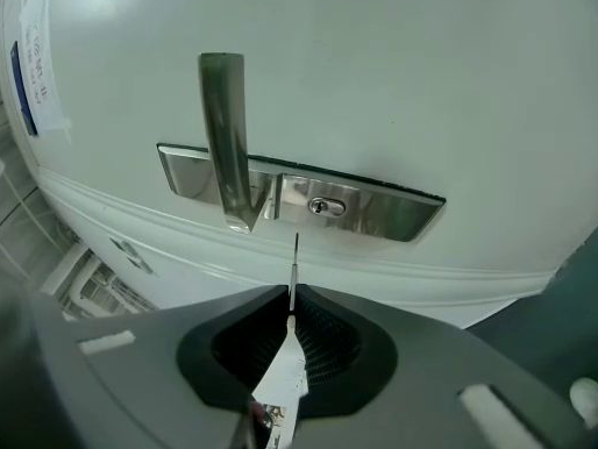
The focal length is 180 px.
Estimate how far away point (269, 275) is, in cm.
28.9
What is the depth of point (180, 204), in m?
0.24
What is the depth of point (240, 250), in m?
0.27
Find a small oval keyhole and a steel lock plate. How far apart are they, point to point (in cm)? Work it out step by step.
Small oval keyhole: pixel (326, 208), depth ~ 17.8 cm
Steel lock plate: pixel (399, 215), depth ~ 16.7 cm
Difference in the image plane ~ 7.7 cm
Depth difference = 17.8 - 16.7 = 1.1 cm
Straight-line distance = sqrt(difference in the image plane**2 + depth difference**2) = sqrt(7.7**2 + 1.1**2) = 7.8 cm
